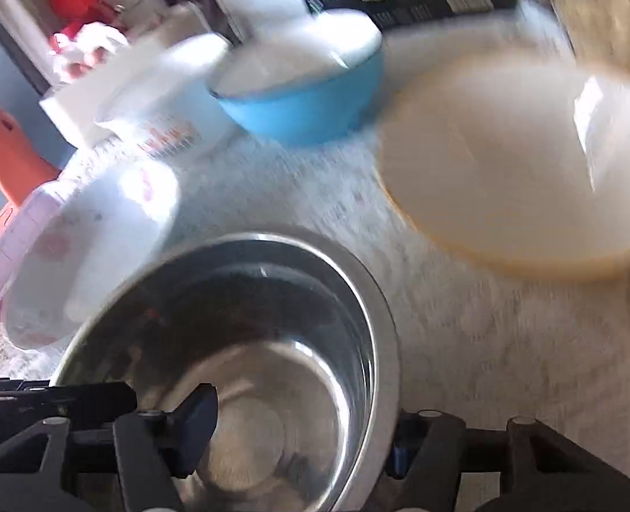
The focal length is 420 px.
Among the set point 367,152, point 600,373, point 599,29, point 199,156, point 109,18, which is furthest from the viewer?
point 109,18

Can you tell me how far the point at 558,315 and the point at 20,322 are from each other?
1.194ft

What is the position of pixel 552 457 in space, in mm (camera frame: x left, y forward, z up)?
(-50, 71, -40)

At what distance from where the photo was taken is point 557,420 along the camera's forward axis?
15.0cm

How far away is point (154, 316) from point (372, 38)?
23.7 cm

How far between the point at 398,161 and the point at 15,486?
18.9 centimetres

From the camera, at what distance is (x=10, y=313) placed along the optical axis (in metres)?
0.285

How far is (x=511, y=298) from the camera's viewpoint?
0.643 feet

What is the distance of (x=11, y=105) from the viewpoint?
1317 millimetres

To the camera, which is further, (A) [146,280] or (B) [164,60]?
(B) [164,60]

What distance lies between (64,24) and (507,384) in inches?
67.01

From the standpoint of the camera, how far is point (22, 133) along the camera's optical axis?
0.683 m

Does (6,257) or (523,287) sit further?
(6,257)

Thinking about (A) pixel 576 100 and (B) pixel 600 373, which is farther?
(A) pixel 576 100

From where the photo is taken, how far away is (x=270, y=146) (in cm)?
35.6

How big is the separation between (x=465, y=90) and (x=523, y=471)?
0.687ft

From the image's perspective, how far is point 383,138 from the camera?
201mm

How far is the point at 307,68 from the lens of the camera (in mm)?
357

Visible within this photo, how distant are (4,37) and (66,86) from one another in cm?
119.1

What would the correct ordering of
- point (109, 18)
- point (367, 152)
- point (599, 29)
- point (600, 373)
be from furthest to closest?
point (109, 18)
point (367, 152)
point (599, 29)
point (600, 373)

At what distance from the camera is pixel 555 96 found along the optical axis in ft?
0.666

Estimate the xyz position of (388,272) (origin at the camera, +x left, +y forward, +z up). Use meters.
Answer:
(-0.040, 0.233, -0.009)

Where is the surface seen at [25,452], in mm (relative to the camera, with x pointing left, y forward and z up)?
(58, 65, -39)
